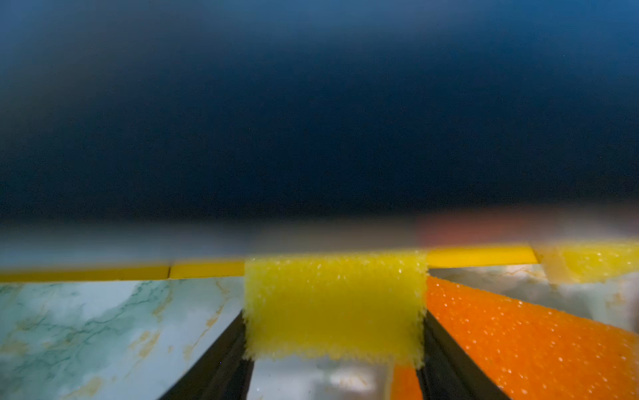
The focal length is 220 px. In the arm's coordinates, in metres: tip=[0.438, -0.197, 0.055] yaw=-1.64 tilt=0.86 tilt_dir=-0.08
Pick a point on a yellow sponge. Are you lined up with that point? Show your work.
Yellow sponge: pixel (334, 298)
Spot straight below the gripper: (330, 314)
Offset right in the image ≈ 0.002 m
Offset up in the image ≈ 0.007 m
Image right, in the arm's axes = (cos(yaw), sin(yaw)) = (cos(-1.64), sin(-1.64)) = (-0.069, -0.998)
Image up, in the arm's axes = (-sin(yaw), cos(yaw)) = (0.998, -0.069)
Move = offset right × image right + offset up × image up = 0.002 × (-0.069, -0.998) + 0.007 × (0.998, -0.069) = (0.007, -0.002) m
Goal = tip + move = (0.438, -0.197) + (0.007, -0.002) = (0.445, -0.199) m
Distance to move = √(0.007² + (-0.002)²) = 0.007 m
Lined up (within 0.02 m)? 0.007 < 0.02, so yes
